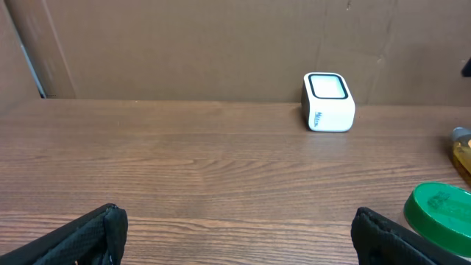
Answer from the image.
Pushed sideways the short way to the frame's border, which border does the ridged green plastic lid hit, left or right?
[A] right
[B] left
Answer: A
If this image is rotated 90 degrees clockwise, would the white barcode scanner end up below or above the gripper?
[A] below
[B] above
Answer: A
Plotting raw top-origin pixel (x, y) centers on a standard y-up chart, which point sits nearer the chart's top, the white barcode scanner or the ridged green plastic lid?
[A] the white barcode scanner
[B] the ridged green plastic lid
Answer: B
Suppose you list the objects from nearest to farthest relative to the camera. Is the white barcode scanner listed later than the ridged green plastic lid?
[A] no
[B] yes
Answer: B
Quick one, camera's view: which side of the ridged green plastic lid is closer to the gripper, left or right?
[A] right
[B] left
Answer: B
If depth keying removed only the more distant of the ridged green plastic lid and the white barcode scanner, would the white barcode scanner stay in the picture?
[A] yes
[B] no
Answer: B
